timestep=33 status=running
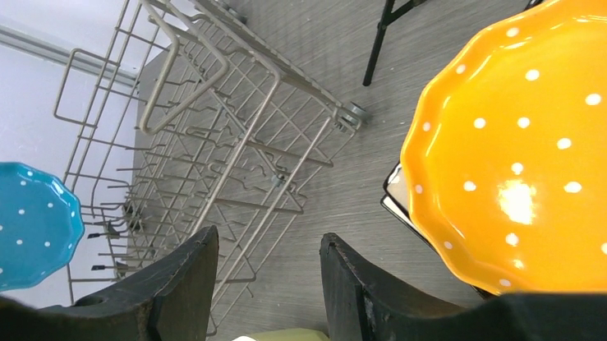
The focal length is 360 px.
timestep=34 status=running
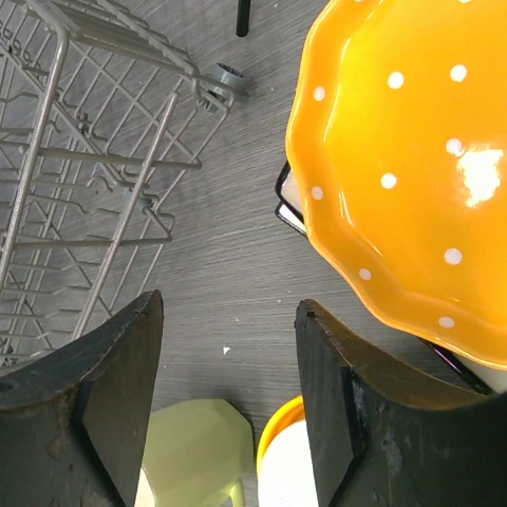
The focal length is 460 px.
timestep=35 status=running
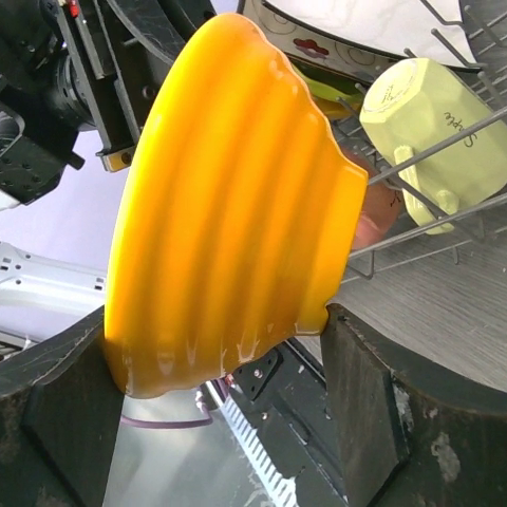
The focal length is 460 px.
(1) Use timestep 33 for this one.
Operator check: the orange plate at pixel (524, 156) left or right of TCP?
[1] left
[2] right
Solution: [2]
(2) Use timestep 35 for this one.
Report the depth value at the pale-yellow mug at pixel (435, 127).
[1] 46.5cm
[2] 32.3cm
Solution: [2]
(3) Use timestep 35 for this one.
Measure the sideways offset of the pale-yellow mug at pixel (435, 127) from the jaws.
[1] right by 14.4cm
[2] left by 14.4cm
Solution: [1]
